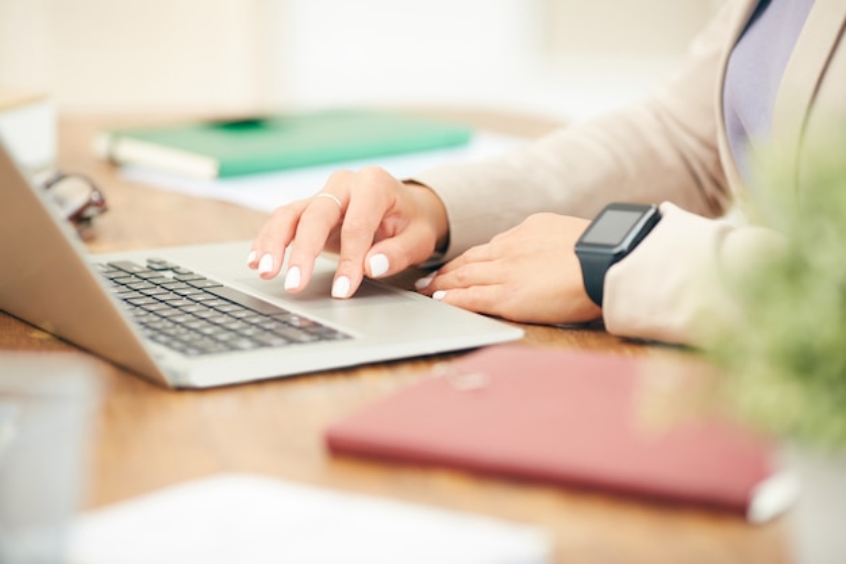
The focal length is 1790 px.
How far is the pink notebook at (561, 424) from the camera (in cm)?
93.6
